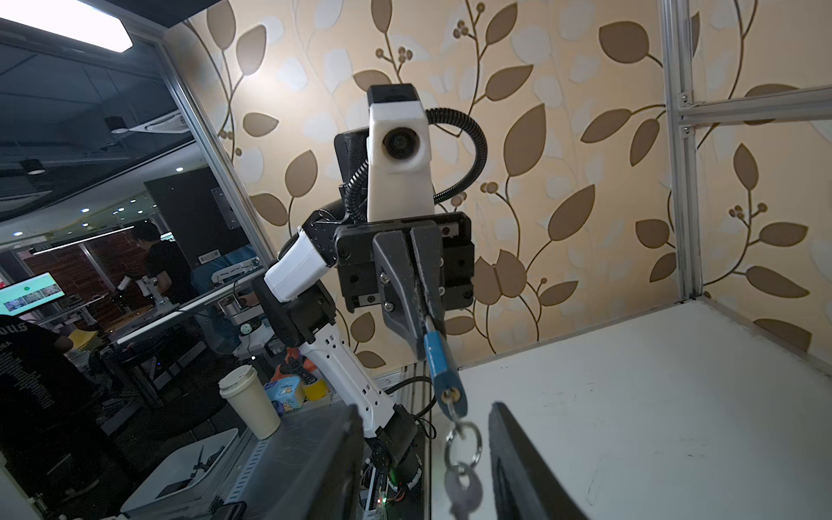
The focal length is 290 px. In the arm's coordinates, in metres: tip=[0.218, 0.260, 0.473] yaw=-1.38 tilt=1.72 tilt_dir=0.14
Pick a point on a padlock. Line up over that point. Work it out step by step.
Padlock: at (439, 360)
Where the gripper would land: below the image
Error right in the image: about 0.006 m
Error up in the image: about 0.027 m
Image right, in the arm's axes = (cos(yaw), sin(yaw)) = (cos(-1.38), sin(-1.38)) = (0.190, -0.982)
Image up, in the arm's axes = (-sin(yaw), cos(yaw)) = (0.982, 0.190)
Move = error right * image right + error up * image up = 0.006 * (0.190, -0.982) + 0.027 * (0.982, 0.190) = (0.028, -0.001) m
Target = tip + move = (0.218, 0.260) + (0.028, -0.001) = (0.246, 0.259) m
Length of the move = sqrt(0.028^2 + (-0.001)^2) = 0.028 m
Lined up already (within 0.02 m)? 0.028 >= 0.02, so no
